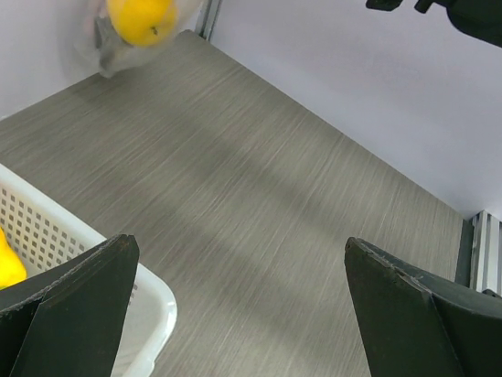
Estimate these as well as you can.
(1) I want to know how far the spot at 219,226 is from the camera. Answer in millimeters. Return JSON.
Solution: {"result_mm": 509}
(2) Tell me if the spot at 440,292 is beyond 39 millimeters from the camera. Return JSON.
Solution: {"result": true}
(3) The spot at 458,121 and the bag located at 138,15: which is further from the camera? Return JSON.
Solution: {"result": "spot at 458,121"}
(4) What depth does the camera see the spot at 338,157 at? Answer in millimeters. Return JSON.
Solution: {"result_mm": 700}
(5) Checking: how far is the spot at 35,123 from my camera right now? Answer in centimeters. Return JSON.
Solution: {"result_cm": 50.4}
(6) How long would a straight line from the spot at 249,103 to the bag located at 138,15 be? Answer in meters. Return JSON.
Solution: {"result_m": 0.295}
